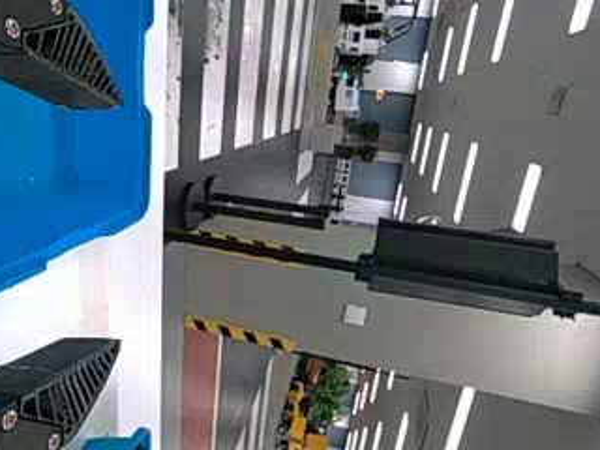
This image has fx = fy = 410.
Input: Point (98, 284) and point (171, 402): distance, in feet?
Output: 8.9 feet
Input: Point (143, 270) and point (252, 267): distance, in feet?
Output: 6.7 feet
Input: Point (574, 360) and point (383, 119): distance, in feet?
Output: 30.7 feet
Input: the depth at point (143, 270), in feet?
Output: 2.0 feet
